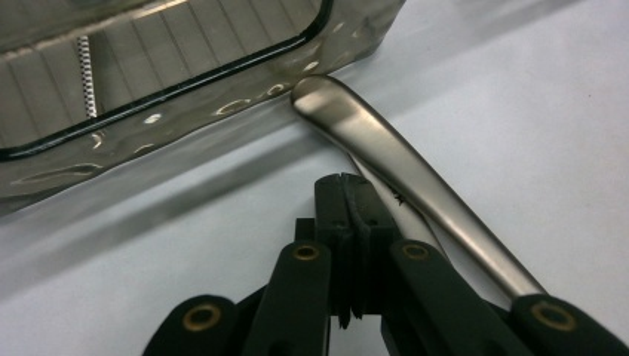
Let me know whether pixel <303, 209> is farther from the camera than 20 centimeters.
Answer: no
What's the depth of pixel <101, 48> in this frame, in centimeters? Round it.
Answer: 11 centimeters
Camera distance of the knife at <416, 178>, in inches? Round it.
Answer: 4 inches
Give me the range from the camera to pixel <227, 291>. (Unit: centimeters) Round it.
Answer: 10 centimeters
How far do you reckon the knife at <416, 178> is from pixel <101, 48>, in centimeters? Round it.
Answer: 11 centimeters
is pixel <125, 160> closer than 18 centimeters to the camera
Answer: yes
